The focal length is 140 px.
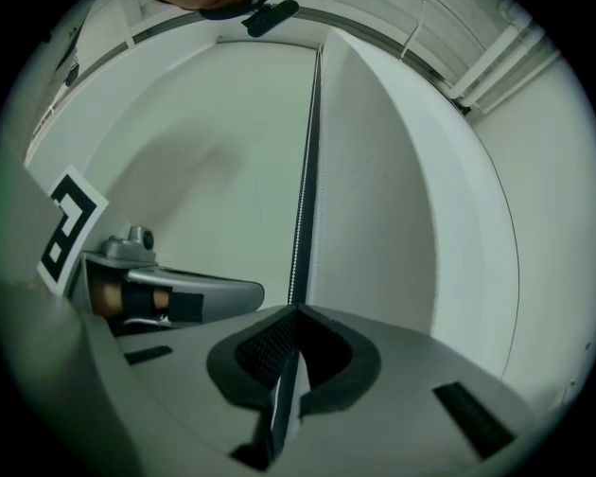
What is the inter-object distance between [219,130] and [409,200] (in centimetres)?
39.0

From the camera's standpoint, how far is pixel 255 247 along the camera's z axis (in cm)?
23.4

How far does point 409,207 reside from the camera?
0.221 ft

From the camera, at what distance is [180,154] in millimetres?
233

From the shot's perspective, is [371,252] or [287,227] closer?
[371,252]

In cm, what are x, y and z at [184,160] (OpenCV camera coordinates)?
(-23.9, -16.5, 23.3)

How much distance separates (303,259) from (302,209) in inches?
3.71

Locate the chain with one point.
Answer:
(303, 186)

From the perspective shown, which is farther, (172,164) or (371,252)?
(172,164)

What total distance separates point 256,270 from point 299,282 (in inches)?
2.97

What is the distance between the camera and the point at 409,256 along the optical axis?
6.5cm

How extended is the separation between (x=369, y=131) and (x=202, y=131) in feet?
1.183

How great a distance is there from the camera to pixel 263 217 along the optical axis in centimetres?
24.6

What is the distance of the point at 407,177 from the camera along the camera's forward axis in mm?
67

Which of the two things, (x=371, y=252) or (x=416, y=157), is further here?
(x=371, y=252)

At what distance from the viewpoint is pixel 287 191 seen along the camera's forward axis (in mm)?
265

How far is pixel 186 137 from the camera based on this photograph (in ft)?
0.794

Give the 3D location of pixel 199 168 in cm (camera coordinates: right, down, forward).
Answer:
(-19.9, -13.9, 23.7)
